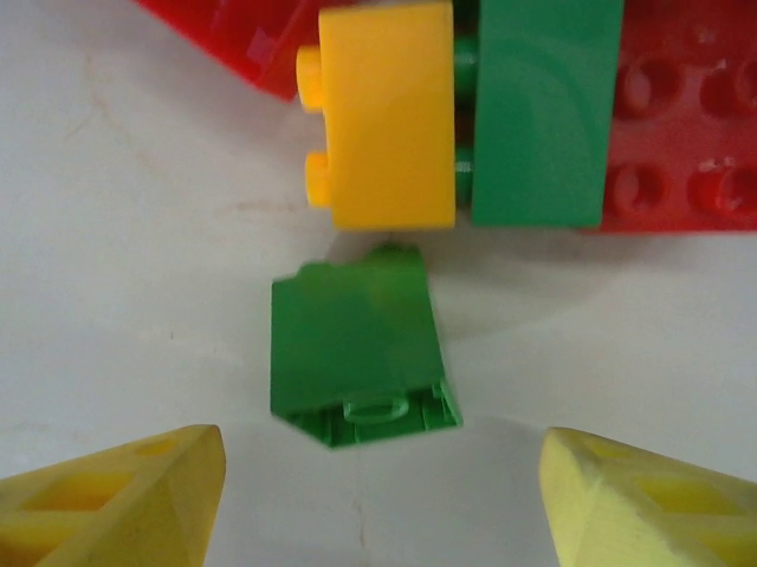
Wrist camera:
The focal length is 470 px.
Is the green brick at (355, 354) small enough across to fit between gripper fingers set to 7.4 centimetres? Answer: Yes.
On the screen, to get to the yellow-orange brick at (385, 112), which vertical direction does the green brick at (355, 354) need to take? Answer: Up.
